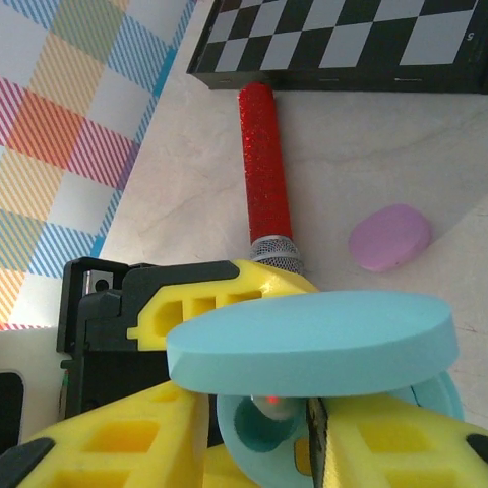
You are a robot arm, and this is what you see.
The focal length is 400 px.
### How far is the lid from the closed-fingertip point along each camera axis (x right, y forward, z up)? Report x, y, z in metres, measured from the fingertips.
(0.009, -0.027, 0.019)

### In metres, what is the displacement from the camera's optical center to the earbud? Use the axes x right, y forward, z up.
(0.006, 0.095, -0.039)

